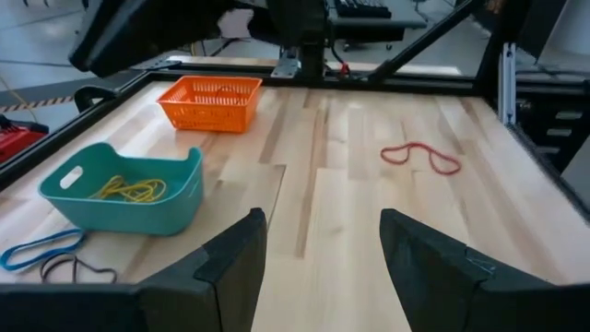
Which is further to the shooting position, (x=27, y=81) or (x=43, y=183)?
(x=27, y=81)

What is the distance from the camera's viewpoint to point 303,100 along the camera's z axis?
0.599 m

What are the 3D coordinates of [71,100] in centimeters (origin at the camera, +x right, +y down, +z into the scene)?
(-195.8, -59.7, 255.9)

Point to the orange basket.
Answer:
[210, 101]

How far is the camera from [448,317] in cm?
6.7

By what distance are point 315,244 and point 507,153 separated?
346 millimetres

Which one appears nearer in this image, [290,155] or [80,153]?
[80,153]

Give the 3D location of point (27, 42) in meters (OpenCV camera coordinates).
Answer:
(-3.488, -1.627, 3.822)

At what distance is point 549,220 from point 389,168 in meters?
0.192

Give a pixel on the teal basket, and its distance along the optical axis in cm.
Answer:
(138, 205), 28.4 cm

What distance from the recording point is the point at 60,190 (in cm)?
32.6

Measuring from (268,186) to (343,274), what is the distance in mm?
154

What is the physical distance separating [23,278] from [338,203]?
1.092 feet

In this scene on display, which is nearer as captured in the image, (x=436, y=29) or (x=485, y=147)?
(x=485, y=147)

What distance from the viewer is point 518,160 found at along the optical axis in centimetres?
43.7

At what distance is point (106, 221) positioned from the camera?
30.8cm

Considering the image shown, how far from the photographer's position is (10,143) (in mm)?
1317

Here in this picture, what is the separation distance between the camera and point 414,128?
0.511m

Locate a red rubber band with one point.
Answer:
(418,144)

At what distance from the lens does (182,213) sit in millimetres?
315
